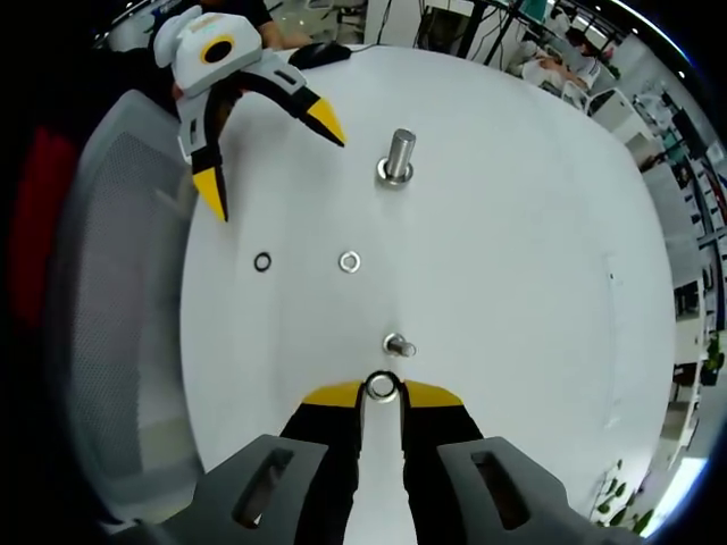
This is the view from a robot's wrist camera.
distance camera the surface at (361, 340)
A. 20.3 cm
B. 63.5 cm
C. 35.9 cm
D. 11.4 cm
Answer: A
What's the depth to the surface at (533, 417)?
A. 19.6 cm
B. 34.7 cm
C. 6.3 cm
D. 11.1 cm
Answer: A
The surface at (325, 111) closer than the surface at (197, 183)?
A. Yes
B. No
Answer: B
